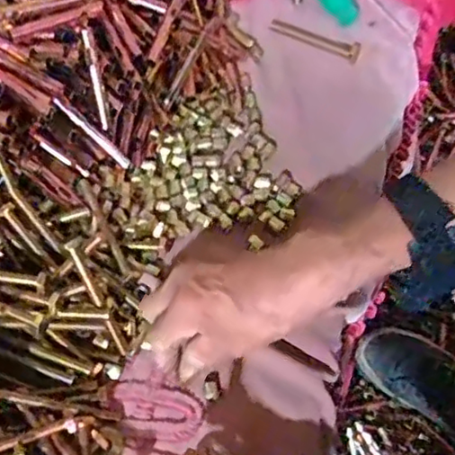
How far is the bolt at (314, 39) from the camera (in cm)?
60.1
